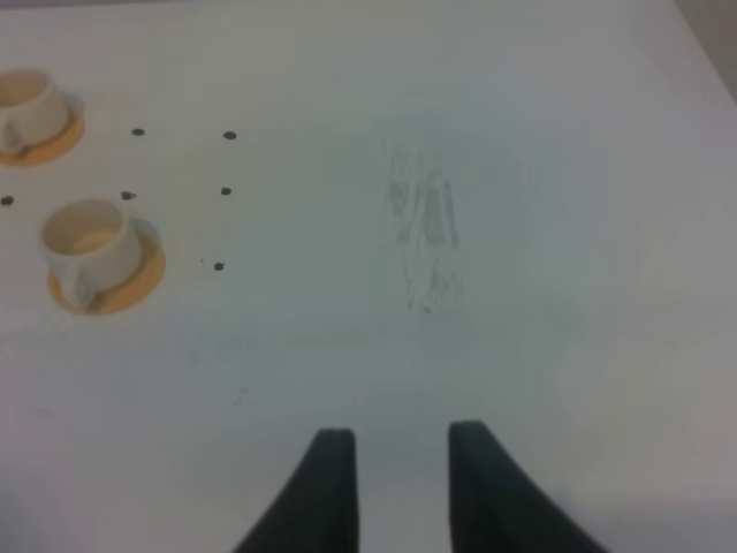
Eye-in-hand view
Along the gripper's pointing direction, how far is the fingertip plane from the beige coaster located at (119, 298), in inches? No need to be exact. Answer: 12
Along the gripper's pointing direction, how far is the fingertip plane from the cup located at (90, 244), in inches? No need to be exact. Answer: 13
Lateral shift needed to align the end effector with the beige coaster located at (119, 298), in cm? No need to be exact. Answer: left 16
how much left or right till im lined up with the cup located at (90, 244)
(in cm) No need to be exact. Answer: left 18
